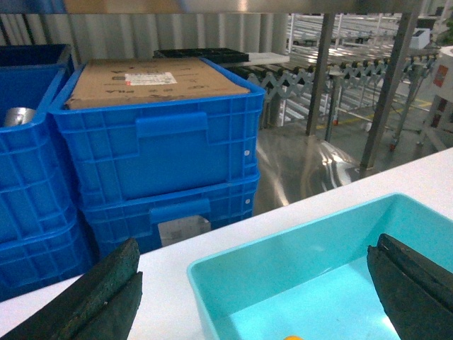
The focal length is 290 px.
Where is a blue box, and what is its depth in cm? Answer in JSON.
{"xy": [140, 150], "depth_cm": 43.6}
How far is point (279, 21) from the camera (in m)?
2.02
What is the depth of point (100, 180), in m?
0.44
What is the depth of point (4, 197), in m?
0.36
